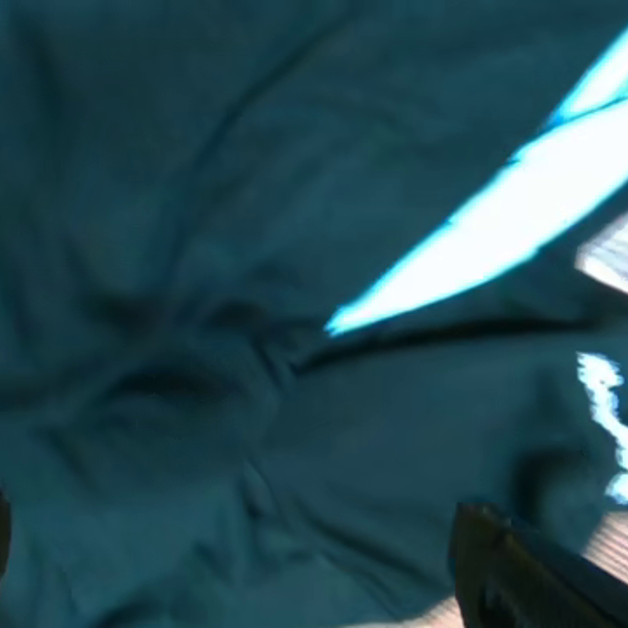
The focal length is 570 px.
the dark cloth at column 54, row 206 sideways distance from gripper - 6 cm left
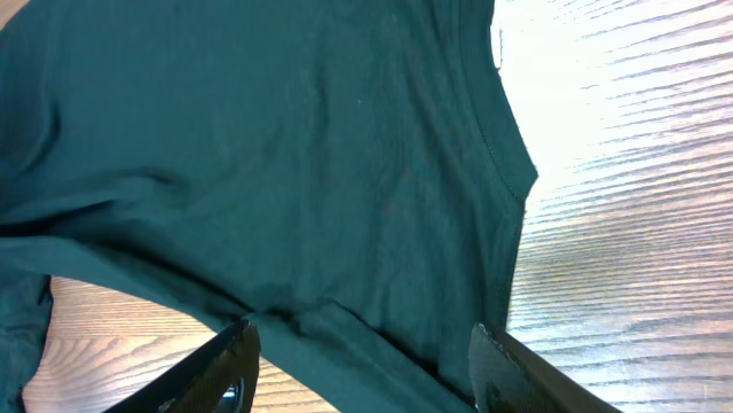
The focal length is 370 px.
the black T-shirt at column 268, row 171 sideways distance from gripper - 8 cm left
